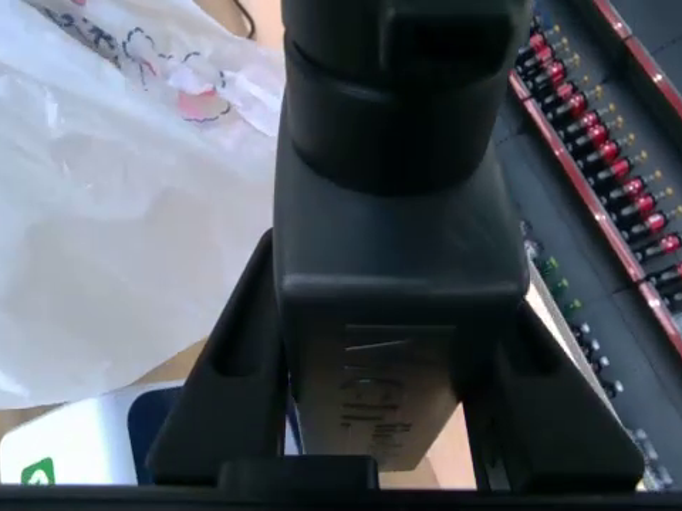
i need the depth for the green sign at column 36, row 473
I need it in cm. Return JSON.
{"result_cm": 15.5}
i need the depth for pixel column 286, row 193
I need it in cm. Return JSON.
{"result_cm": 7.2}
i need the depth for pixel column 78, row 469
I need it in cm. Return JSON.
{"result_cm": 14.9}
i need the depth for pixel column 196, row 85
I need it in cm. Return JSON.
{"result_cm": 34.3}
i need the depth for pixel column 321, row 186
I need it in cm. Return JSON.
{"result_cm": 7.2}
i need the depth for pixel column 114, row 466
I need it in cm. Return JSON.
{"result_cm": 15.1}
